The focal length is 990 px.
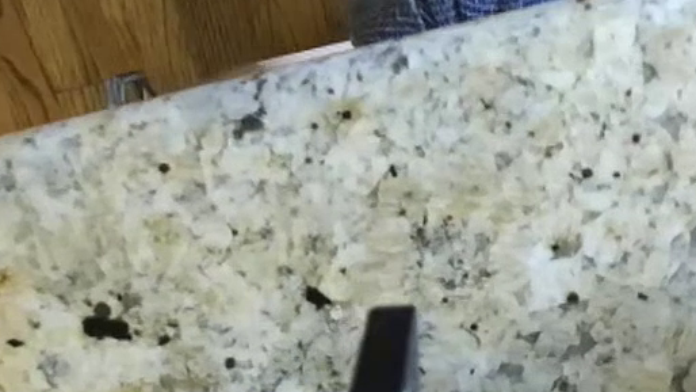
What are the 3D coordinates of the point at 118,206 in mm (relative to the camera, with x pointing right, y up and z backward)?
(-81, -5, -377)

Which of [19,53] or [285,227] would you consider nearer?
[285,227]

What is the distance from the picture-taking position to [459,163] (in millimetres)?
366

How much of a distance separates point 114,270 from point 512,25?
171 millimetres

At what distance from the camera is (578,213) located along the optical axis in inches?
14.44

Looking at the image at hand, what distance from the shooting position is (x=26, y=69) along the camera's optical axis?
1.39m

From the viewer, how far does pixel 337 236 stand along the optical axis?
0.37 metres

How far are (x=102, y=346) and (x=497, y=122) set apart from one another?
0.17 metres

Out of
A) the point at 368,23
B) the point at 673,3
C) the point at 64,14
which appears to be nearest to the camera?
the point at 673,3

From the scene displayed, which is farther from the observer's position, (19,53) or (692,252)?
(19,53)

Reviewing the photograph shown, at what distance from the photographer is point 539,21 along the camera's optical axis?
0.36m

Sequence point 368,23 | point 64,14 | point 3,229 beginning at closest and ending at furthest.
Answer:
point 3,229
point 368,23
point 64,14

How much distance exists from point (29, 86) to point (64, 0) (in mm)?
122

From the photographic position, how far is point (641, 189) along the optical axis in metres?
0.36

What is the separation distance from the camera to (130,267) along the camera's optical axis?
38.1 centimetres

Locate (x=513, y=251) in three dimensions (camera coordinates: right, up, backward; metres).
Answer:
(0.063, -0.021, -0.370)

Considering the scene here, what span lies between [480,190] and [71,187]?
0.15 meters

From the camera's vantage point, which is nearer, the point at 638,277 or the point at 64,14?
the point at 638,277

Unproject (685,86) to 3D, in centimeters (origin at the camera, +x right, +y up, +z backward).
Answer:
(12.5, 4.1, -35.7)

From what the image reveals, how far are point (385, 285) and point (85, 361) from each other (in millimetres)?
115

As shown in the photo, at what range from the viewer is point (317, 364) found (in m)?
0.38

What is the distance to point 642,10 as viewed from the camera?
0.35 m

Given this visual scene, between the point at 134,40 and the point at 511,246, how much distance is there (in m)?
1.08
